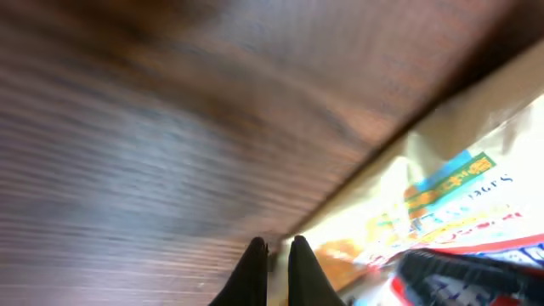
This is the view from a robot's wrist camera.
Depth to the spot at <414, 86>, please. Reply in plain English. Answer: In camera coordinates, the spot at <414, 86> has a depth of 0.105 meters.
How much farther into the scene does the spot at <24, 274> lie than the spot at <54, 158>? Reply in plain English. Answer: Subtracting the depth of the spot at <54, 158> from that of the spot at <24, 274> gives 0.025 meters.
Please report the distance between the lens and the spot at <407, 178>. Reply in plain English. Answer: The estimated depth of the spot at <407, 178> from the camera is 0.121 meters.
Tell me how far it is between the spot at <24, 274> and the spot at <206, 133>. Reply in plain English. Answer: The vector from the spot at <24, 274> to the spot at <206, 133> has a length of 0.098 meters.
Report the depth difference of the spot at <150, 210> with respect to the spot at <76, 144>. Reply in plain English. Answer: The difference in camera distance, the spot at <150, 210> minus the spot at <76, 144>, is 0.022 meters.
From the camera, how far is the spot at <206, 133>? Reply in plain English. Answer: The spot at <206, 133> lies at roughly 0.095 meters from the camera.
